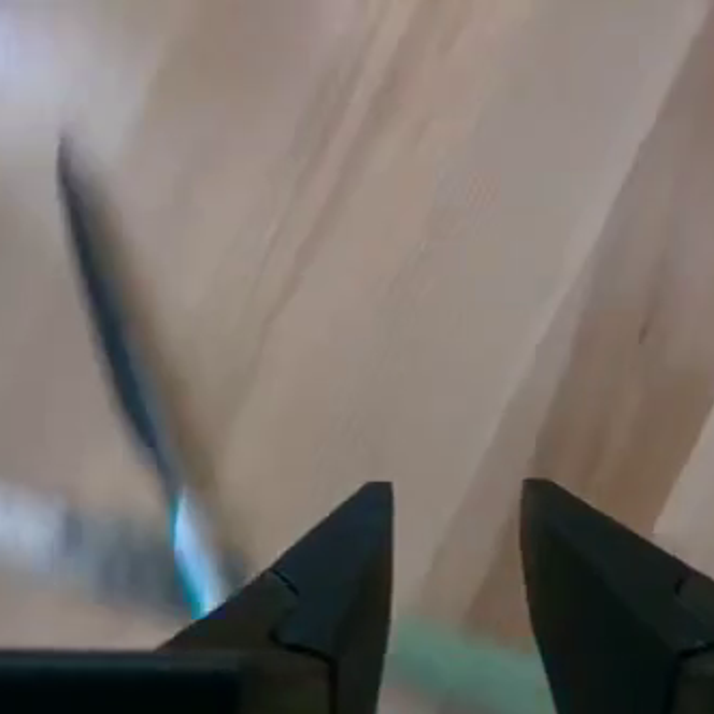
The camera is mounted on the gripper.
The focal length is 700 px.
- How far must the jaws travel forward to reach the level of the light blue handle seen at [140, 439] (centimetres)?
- about 7.6 cm
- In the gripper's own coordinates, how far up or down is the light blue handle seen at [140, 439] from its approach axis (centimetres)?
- 2.1 cm down
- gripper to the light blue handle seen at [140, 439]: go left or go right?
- left
